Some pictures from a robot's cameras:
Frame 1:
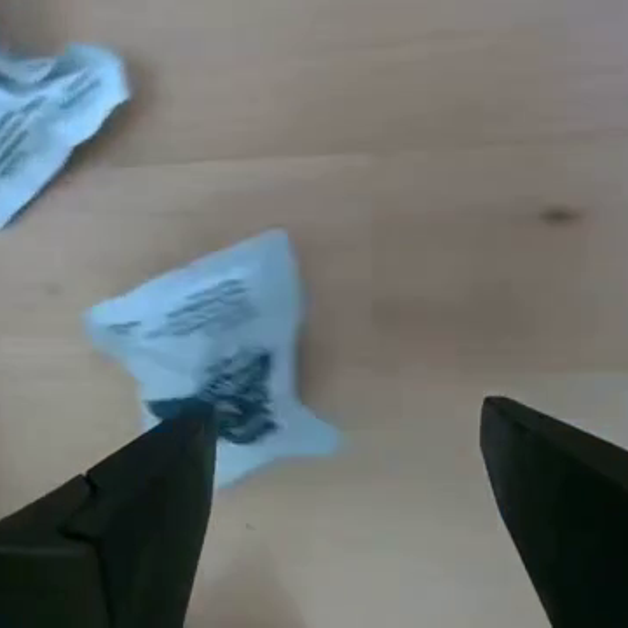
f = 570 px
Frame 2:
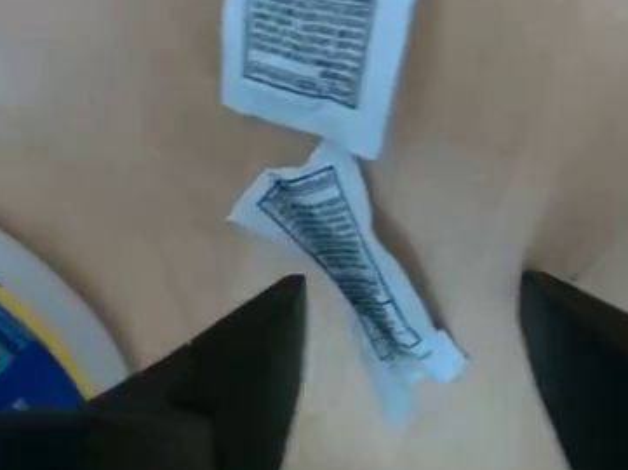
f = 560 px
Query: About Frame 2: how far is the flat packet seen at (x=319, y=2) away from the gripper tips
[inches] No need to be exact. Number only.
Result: 2
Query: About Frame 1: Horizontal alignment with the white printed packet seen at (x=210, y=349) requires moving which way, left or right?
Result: left
